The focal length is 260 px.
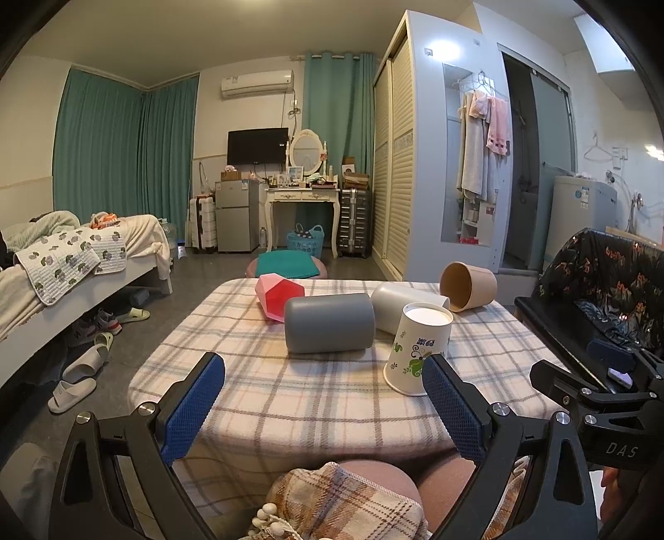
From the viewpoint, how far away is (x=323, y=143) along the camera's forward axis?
8.363 ft

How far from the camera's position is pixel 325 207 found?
2651 millimetres

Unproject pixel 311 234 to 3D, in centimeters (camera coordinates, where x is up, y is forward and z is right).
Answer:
(45.2, 225.5, -9.8)

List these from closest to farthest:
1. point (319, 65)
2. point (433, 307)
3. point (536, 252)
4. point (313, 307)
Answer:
point (433, 307), point (313, 307), point (536, 252), point (319, 65)

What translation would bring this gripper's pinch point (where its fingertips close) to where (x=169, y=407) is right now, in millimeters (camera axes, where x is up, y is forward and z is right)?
(-5, -65, -50)

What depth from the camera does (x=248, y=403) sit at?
226 millimetres

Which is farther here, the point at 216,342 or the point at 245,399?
the point at 216,342

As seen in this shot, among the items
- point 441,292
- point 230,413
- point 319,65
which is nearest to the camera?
point 230,413

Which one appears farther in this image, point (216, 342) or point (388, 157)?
point (388, 157)

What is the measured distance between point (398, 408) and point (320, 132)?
295.1cm

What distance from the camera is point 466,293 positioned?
43.1cm

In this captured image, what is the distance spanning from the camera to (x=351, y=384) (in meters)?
0.258

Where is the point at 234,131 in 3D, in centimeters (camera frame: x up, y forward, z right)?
(180.6, 250.6, -104.3)

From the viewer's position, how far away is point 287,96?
2389mm

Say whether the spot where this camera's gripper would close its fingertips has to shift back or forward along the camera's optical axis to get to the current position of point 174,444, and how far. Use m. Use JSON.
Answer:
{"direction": "back", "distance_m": 0.072}

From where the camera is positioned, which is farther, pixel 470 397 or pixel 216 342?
pixel 216 342

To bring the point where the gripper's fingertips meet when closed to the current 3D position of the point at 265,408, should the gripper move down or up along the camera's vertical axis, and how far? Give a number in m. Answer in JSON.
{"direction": "down", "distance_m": 0.084}

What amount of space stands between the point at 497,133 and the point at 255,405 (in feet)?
5.744

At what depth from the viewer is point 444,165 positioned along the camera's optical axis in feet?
4.089

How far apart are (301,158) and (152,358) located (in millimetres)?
2776

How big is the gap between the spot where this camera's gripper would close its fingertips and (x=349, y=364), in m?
0.174

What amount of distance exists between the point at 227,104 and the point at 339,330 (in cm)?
334.1

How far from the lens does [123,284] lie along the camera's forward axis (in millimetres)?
1127

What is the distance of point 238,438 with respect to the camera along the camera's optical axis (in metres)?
0.187

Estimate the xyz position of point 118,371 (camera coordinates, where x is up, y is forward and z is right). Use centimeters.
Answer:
(-39.4, 83.2, -92.3)

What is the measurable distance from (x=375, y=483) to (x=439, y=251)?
4.904 ft

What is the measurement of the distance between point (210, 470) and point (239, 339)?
18.3 cm
